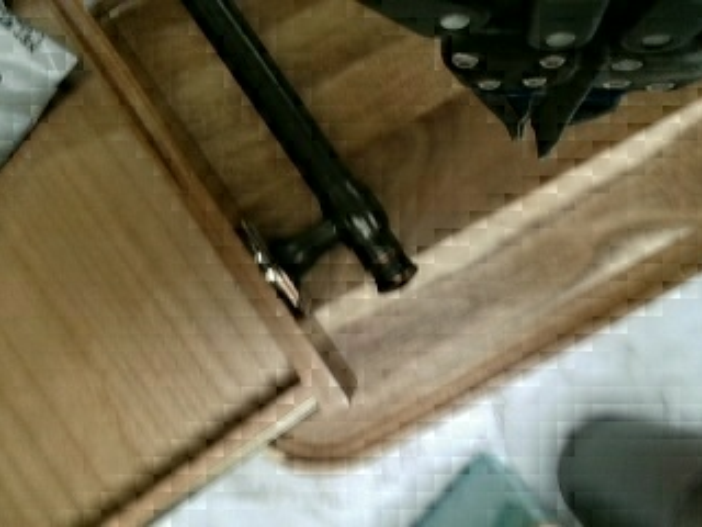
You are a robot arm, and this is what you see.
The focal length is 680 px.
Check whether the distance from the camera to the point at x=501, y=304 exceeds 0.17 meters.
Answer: Yes
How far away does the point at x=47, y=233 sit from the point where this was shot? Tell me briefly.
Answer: The point at x=47, y=233 appears at a camera distance of 0.39 meters.
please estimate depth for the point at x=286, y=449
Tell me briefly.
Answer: The point at x=286, y=449 is at a depth of 0.40 meters.
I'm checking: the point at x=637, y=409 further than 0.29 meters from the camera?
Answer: Yes
